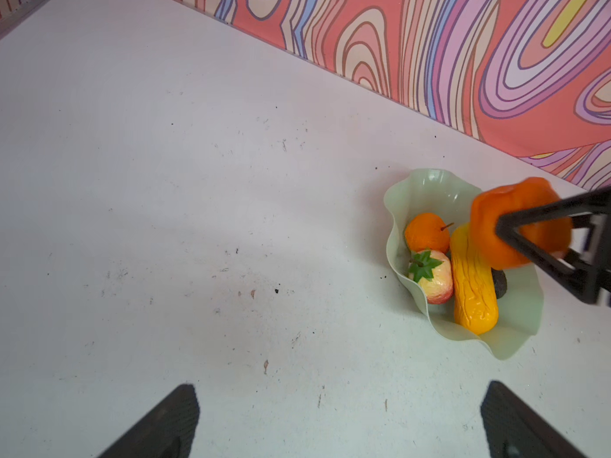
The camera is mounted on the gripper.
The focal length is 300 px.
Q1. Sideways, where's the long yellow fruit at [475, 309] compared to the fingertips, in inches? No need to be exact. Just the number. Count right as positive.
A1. +6

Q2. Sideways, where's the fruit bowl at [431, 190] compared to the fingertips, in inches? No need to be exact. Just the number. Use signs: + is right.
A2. +5

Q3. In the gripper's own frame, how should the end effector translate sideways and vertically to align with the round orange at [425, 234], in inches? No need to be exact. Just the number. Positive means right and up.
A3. (+5, -3)

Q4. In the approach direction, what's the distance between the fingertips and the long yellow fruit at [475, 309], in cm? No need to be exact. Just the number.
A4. 19

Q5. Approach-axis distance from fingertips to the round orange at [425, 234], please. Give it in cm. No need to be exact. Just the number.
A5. 26

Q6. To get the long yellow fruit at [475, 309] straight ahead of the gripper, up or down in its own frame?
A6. down

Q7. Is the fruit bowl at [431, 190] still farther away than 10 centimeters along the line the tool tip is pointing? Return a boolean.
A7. true

